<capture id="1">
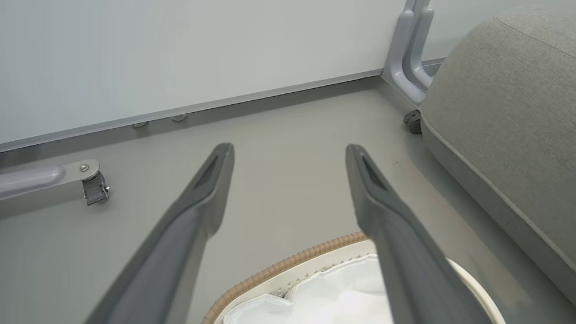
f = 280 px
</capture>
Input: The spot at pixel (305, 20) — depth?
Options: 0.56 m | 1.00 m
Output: 0.56 m
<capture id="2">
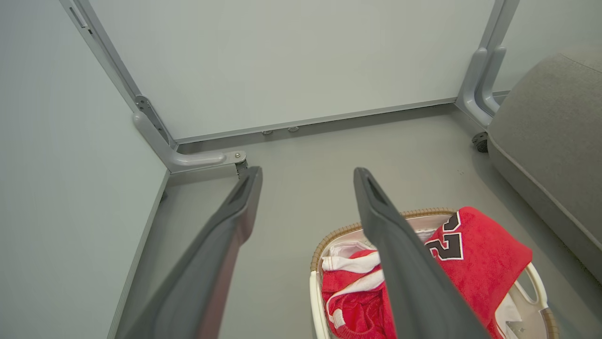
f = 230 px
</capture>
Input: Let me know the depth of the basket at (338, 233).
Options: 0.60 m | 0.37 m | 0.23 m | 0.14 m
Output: 0.37 m
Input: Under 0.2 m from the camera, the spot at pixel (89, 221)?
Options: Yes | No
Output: No
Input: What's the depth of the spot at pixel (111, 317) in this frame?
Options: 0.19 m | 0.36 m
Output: 0.36 m
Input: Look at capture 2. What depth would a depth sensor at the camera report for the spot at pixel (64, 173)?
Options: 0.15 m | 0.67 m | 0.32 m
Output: 0.32 m
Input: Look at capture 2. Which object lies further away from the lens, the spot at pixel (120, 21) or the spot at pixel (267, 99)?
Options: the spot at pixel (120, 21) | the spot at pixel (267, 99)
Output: the spot at pixel (267, 99)
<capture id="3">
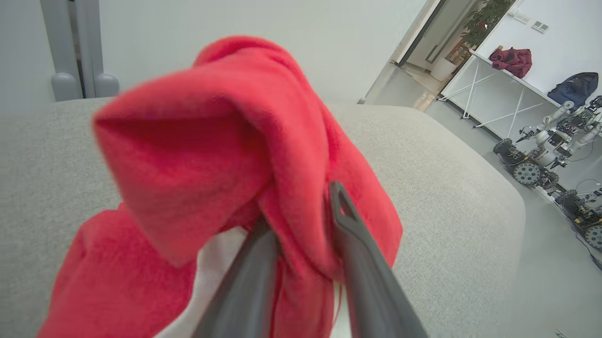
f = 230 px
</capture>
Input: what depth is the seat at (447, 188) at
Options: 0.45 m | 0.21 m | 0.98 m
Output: 0.45 m
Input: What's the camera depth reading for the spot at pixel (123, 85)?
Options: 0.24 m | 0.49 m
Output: 0.49 m
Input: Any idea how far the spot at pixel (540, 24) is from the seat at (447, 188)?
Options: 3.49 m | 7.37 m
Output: 3.49 m
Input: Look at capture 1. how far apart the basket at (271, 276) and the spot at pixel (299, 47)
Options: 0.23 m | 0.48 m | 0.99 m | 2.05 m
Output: 0.48 m
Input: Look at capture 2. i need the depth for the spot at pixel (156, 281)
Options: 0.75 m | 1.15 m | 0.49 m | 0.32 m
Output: 0.49 m
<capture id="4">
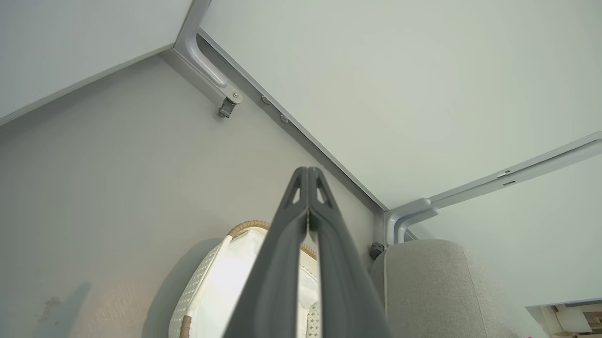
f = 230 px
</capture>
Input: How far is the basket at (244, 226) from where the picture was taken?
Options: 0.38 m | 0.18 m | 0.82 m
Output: 0.38 m
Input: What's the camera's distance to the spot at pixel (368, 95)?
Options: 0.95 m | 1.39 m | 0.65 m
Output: 0.65 m
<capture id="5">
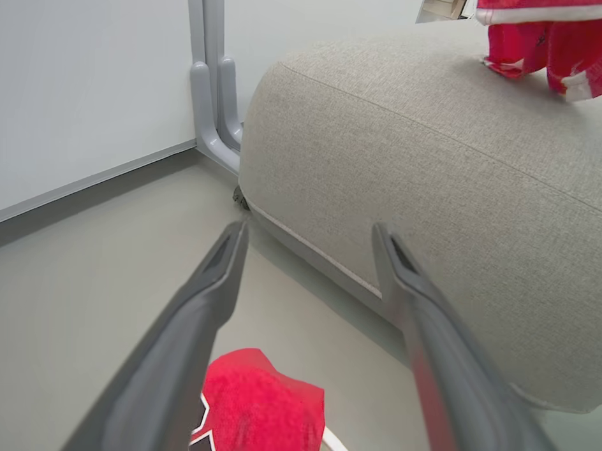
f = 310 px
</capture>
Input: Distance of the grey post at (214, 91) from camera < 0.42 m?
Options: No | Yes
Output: No
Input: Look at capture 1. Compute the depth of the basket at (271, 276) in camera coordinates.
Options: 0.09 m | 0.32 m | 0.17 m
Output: 0.32 m
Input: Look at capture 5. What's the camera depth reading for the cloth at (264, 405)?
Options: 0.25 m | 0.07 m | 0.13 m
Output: 0.25 m
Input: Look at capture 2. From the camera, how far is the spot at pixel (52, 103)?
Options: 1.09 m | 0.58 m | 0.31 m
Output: 0.31 m
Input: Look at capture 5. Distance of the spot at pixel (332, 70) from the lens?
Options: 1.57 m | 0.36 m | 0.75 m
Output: 0.36 m
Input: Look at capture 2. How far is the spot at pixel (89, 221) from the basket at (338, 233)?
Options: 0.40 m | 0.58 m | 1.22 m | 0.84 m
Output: 0.40 m
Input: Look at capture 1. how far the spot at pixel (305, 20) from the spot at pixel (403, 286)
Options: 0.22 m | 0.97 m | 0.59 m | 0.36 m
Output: 0.59 m
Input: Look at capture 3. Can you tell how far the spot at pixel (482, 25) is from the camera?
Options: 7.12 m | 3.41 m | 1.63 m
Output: 3.41 m
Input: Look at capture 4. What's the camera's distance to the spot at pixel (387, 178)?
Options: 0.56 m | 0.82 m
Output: 0.82 m
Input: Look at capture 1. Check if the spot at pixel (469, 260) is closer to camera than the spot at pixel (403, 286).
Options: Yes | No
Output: No
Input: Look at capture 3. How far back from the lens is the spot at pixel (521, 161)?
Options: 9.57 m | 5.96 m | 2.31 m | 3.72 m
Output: 2.31 m
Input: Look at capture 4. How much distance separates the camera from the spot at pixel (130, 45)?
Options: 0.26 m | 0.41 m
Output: 0.41 m
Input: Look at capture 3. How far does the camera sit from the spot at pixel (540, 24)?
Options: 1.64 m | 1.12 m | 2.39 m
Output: 2.39 m
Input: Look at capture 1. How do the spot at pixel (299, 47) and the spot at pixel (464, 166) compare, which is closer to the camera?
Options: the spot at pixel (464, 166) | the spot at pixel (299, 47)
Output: the spot at pixel (464, 166)
